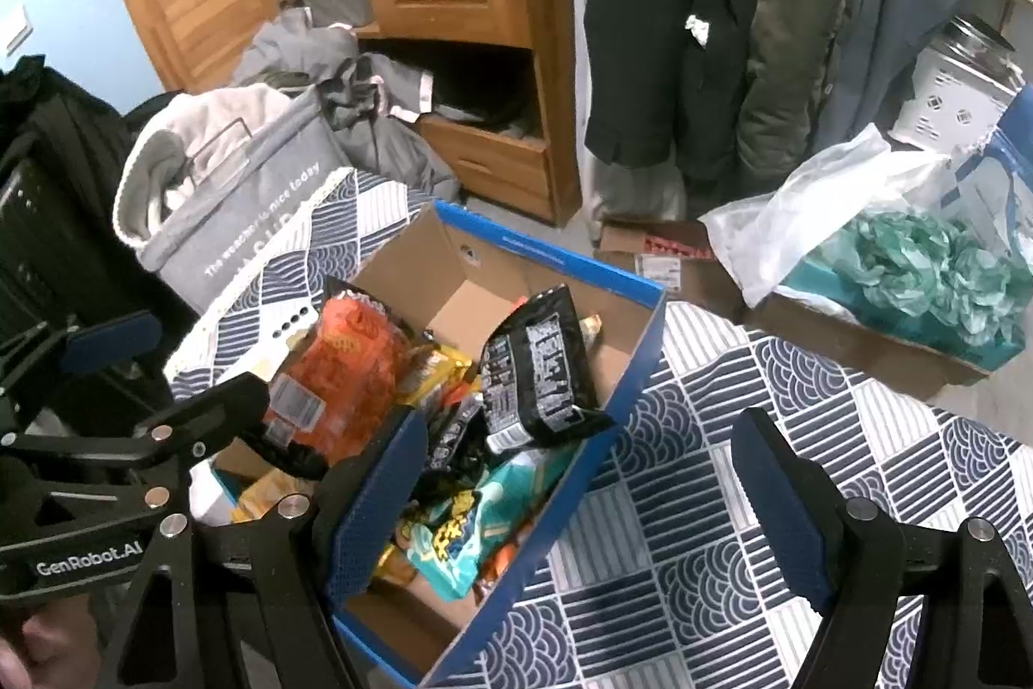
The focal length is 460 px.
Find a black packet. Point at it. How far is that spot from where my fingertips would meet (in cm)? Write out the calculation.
Where the fingertips would meet: at (584, 420), depth ≈ 12.9 cm
Black packet: at (534, 368), depth ≈ 28.2 cm
Forward = object depth - fingertip depth = 28.2 - 12.9 = 15.3 cm
Right of the fingertips ≈ -2.9 cm
Down from the fingertips ≈ 1.0 cm
Straight-line distance = √(forward² + right² + down²) = √(15.3² + (-2.9)² + 1.0²) = 15.6 cm
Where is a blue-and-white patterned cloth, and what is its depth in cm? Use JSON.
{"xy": [651, 652], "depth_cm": 25.9}
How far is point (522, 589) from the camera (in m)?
0.291
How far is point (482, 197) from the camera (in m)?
1.067
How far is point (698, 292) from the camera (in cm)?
74.6
